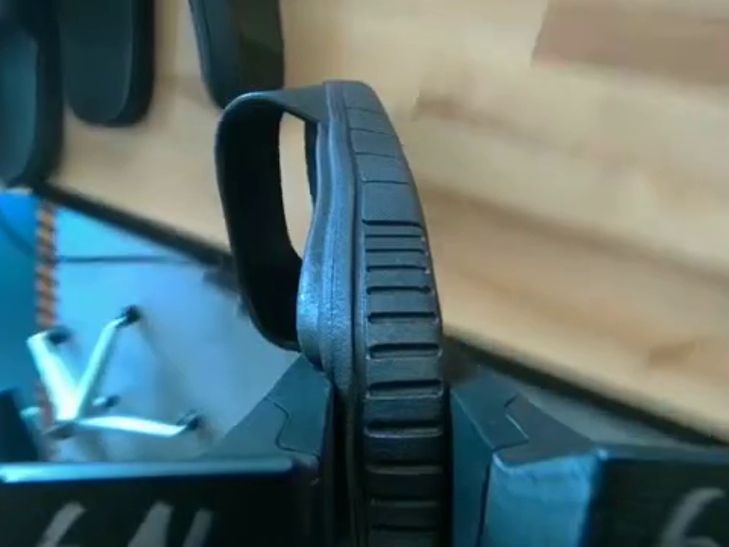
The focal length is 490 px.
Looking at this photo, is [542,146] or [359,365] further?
[542,146]

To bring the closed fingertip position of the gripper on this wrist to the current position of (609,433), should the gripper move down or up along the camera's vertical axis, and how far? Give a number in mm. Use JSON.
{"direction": "down", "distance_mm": 87}

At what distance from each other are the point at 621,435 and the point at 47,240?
1.784 feet

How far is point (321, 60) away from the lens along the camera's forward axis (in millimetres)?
349

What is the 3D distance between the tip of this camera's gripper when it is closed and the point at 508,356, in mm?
258

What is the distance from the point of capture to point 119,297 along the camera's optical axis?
484 mm

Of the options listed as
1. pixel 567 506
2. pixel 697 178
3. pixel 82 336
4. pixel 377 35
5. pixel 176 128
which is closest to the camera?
pixel 567 506

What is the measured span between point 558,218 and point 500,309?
70 mm

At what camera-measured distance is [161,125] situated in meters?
0.405

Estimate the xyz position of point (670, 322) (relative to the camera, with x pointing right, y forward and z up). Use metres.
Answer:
(0.185, 0.309, -0.030)

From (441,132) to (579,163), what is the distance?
0.286 ft

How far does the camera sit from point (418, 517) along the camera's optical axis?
0.244 feet

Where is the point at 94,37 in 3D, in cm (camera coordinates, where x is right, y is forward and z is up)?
(-22.0, 38.5, 19.3)

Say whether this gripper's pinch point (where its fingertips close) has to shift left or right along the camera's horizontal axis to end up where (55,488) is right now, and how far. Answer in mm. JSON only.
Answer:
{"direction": "left", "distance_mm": 25}

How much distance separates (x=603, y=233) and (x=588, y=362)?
8.4cm

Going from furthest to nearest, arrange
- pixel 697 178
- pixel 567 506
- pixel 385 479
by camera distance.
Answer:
pixel 697 178, pixel 385 479, pixel 567 506

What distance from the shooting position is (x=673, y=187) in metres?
0.295

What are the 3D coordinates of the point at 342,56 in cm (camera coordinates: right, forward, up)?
(-1.6, 34.4, 15.1)

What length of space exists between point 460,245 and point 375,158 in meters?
0.250

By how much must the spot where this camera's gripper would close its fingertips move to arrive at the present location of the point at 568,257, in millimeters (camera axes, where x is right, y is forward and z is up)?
(126, 212, 29)

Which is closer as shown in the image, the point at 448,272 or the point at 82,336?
the point at 448,272

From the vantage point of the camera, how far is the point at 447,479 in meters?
0.075

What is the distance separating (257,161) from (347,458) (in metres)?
0.124

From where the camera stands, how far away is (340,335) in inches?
3.23

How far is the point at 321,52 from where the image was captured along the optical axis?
348mm

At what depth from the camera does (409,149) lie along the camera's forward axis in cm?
34.1
